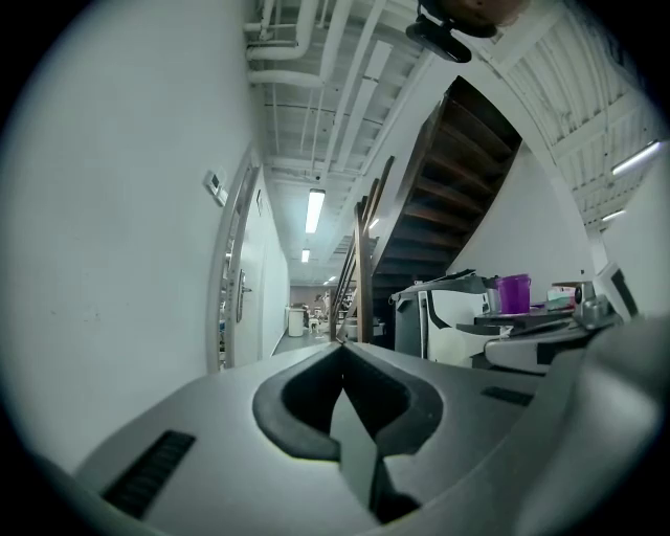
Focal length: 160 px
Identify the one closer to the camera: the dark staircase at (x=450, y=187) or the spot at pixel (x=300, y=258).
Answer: The dark staircase at (x=450, y=187).
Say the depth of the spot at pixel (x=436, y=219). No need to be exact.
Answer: Approximately 1.5 metres.
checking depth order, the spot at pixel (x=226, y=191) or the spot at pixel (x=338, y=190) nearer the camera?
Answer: The spot at pixel (x=226, y=191).
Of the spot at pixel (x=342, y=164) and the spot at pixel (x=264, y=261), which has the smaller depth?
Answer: The spot at pixel (x=342, y=164).
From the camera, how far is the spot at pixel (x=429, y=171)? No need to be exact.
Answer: Approximately 1.2 metres.
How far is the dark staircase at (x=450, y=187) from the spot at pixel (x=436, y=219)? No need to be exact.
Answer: Approximately 0.4 metres.
